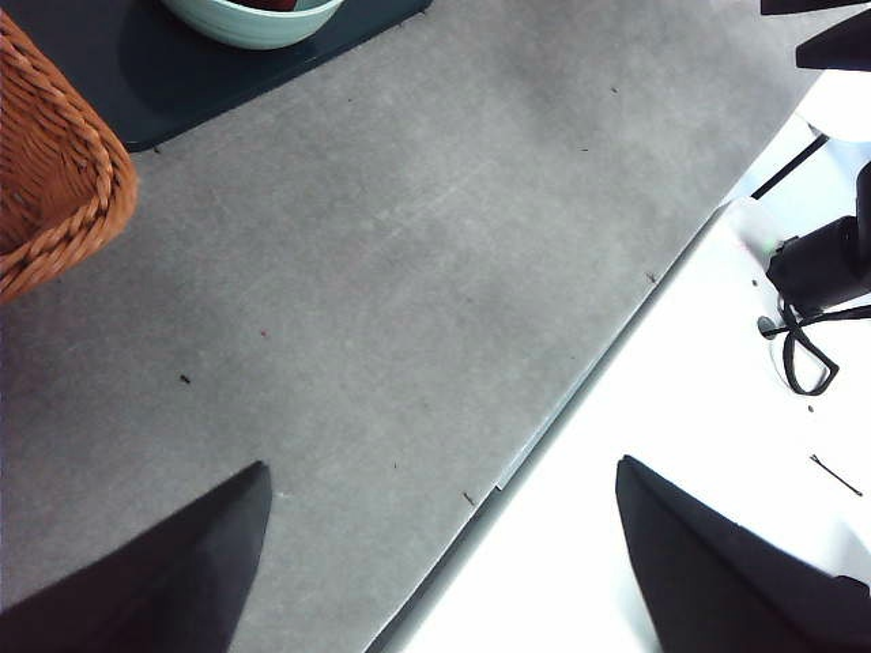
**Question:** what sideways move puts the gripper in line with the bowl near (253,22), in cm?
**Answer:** Left by 9.8 cm.

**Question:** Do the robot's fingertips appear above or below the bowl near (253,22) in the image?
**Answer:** Below.

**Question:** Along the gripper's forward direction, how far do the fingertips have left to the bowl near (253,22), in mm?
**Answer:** About 242 mm.

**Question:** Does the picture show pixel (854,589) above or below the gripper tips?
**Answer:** Below.

